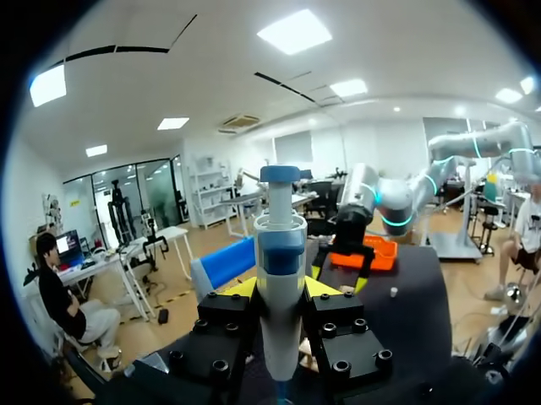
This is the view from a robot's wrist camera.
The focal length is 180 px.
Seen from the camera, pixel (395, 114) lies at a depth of 3.54 meters.
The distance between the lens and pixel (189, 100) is 2.31 meters.
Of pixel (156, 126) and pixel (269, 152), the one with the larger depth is pixel (269, 152).
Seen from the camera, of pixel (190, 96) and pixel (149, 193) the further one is pixel (149, 193).
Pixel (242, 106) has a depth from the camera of 3.15 meters.
